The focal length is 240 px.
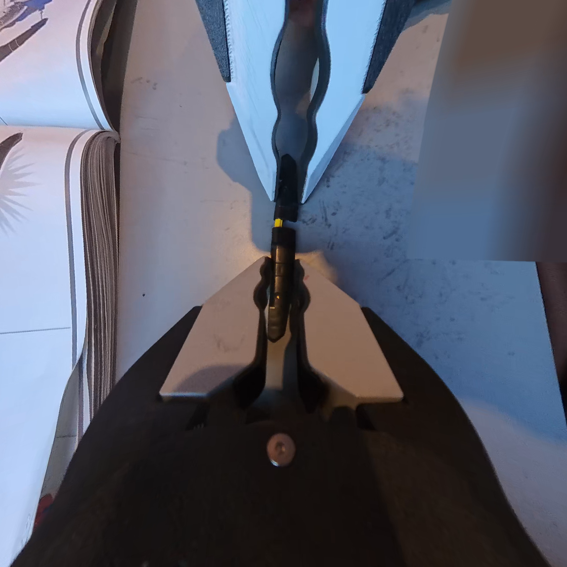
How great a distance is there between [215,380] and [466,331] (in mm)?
167

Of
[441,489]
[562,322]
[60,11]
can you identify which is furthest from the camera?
[562,322]

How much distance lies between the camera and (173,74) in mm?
171

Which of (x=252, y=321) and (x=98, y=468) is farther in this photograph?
(x=252, y=321)

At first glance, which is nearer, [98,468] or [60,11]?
[98,468]

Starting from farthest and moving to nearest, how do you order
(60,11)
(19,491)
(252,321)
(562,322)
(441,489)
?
(562,322) > (60,11) > (19,491) > (252,321) > (441,489)

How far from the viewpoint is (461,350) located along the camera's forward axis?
155mm

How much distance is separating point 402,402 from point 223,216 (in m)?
0.14

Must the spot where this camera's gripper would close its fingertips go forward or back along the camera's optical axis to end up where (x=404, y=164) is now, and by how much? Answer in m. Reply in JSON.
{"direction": "forward", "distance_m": 0.023}

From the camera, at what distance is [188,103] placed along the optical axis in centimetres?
16.8

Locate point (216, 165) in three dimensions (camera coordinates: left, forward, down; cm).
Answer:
(4.6, 16.3, -8.1)

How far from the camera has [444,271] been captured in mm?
164

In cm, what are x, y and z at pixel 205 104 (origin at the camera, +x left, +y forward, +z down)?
(5.6, 16.9, -12.7)

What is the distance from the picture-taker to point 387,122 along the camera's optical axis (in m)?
0.18

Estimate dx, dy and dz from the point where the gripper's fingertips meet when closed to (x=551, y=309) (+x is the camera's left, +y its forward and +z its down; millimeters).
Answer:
(-186, 13, 33)

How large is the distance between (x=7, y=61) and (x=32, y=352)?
0.16m

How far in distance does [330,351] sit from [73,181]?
0.15 m

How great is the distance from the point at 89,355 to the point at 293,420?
11.4 cm

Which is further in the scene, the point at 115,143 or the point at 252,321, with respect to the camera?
the point at 115,143

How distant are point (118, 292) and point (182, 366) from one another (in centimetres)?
10.2

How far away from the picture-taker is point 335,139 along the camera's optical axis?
130 mm

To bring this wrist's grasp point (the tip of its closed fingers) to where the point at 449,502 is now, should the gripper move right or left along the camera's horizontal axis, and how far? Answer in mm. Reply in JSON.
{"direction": "right", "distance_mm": 30}

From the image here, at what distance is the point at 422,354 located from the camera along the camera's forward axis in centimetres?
15.3

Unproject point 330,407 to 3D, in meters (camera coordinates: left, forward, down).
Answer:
(-0.014, 0.070, 0.036)

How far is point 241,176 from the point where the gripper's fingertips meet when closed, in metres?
0.07

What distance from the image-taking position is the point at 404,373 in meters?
0.07

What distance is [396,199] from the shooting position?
0.17 meters
